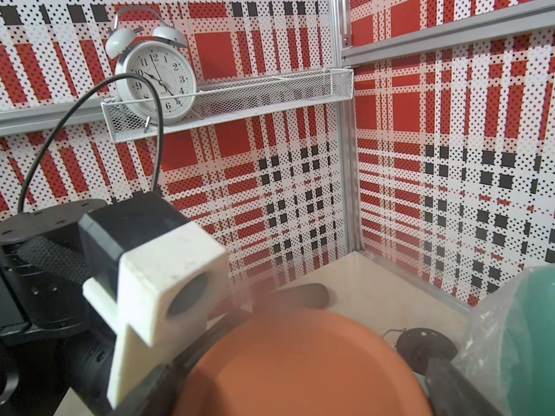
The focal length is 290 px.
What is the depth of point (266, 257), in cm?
74.0
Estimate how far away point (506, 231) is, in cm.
50.5
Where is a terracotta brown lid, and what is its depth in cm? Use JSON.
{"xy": [302, 406], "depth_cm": 8.5}
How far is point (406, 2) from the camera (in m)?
0.522
